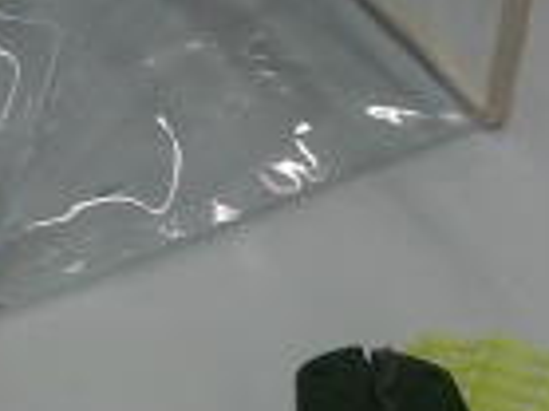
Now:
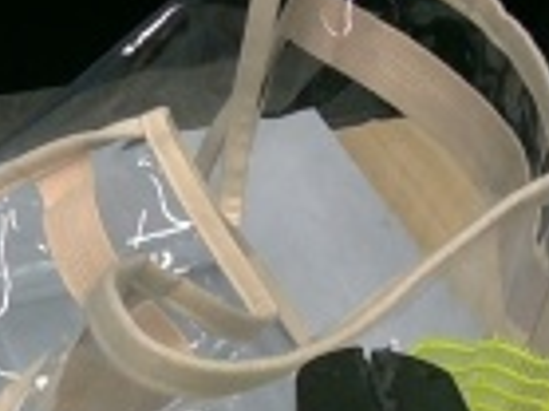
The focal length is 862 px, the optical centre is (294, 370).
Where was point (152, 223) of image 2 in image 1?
out of view
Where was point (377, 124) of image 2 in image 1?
out of view
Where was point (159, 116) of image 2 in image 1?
out of view
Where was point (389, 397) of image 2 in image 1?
on the gripper
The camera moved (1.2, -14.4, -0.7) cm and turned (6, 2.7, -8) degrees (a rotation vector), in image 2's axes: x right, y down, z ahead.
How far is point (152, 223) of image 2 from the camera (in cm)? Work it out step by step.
Same point in image 1: out of view, so can't triangulate
Depth ~ 35.2 cm
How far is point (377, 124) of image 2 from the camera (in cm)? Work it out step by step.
Same point in image 1: out of view, so can't triangulate
Depth ~ 59.7 cm
